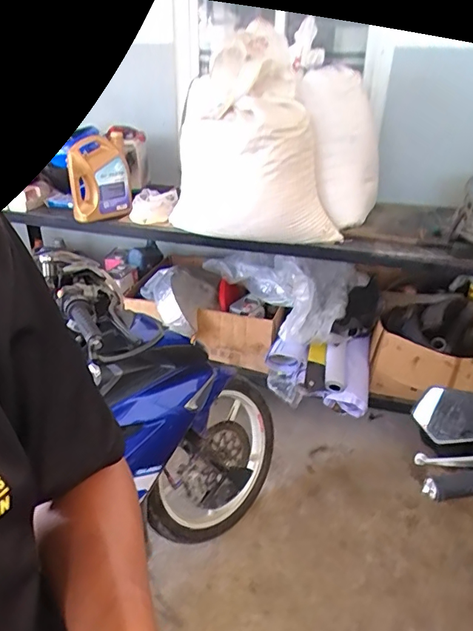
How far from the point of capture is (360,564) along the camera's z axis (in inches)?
62.28

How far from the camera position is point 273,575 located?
152.8cm

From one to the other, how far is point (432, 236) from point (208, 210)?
76.6 centimetres

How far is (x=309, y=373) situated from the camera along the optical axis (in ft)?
5.61

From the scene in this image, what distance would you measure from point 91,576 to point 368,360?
5.369 feet

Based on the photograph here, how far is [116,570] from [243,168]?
132.4 centimetres

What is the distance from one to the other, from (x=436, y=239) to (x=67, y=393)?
1509 millimetres

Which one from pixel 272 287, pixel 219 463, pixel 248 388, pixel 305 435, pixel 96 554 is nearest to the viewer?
pixel 96 554

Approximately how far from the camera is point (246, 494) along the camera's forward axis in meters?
1.70

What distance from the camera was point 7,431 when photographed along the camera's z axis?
0.26 metres

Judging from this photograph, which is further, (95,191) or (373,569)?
(95,191)

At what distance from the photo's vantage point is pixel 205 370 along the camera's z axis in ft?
4.41

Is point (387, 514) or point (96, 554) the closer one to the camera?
point (96, 554)

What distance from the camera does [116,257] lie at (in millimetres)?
2377

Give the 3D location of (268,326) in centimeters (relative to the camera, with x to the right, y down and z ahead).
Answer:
(12.1, 4.3, 179.6)

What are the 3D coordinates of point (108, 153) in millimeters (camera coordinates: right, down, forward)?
(-479, -607, 1777)

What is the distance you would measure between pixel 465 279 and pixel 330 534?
1.07 m

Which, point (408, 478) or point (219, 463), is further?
point (408, 478)

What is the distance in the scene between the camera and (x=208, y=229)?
167.3 cm

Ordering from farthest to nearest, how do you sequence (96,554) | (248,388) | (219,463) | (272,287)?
(272,287)
(248,388)
(219,463)
(96,554)

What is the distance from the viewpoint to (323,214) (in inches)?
61.46

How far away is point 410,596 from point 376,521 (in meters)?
0.28

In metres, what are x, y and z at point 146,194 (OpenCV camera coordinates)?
(-0.344, -0.462, 1.805)
